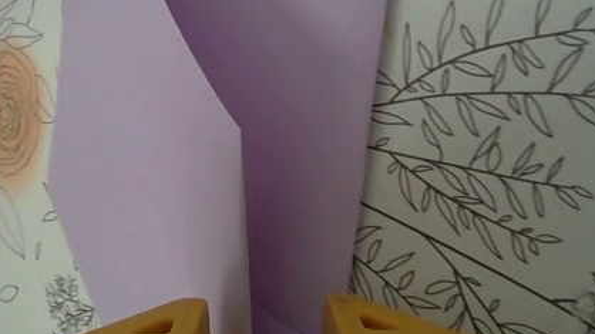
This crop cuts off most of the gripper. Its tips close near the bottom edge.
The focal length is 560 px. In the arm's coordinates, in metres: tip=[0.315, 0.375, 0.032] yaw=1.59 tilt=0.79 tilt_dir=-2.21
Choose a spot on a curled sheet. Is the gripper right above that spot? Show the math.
Curled sheet: at (225, 6)
Where the gripper would land: (319, 301)
Offset right in the image ≈ -0.021 m
Offset up in the image ≈ 0.058 m
Image right, in the arm's axes = (cos(yaw), sin(yaw)) = (cos(1.59), sin(1.59)) = (-0.019, 1.000)
Image up, in the arm's axes = (-sin(yaw), cos(yaw)) = (-1.000, -0.019)
Move = offset right * image right + offset up * image up = -0.021 * (-0.019, 1.000) + 0.058 * (-1.000, -0.019) = (-0.058, -0.022) m
Goal = tip + move = (0.315, 0.375) + (-0.058, -0.022) = (0.257, 0.353) m
Length of the move = sqrt((-0.058)^2 + (-0.022)^2) = 0.062 m
Lined up (within 0.02 m)? 0.062 >= 0.02, so no
